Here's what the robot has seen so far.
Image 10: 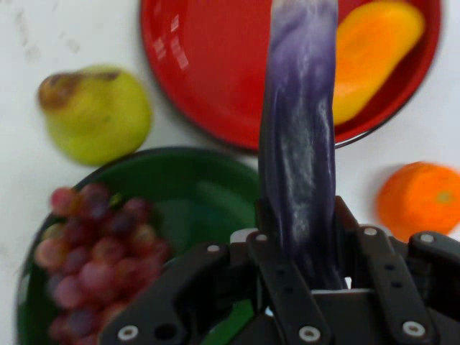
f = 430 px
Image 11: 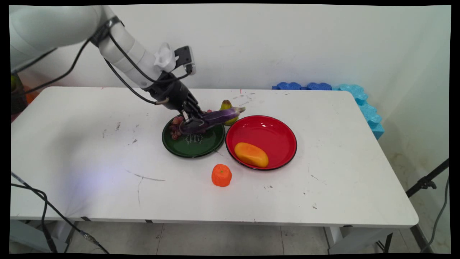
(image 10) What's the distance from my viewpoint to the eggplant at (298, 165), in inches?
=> 6.6 inches, roughly.
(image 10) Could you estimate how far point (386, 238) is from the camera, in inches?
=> It's roughly 5.6 inches from the lens.
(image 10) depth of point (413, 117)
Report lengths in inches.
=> It's about 14.2 inches away.
